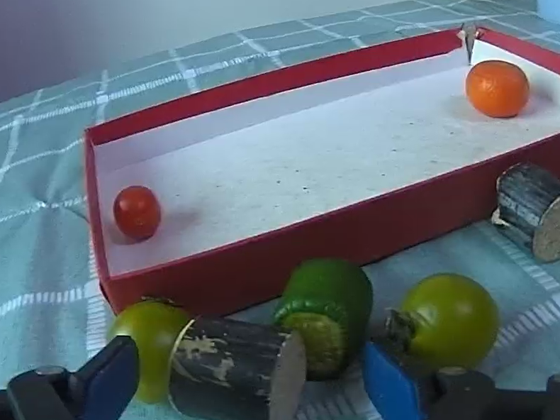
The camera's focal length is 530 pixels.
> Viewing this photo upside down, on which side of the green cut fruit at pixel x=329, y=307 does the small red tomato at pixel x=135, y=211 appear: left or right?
right
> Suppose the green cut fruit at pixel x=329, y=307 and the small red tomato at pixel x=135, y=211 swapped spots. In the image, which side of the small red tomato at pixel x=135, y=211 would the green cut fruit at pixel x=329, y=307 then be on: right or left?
left
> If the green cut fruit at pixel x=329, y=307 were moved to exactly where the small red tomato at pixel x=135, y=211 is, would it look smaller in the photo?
yes
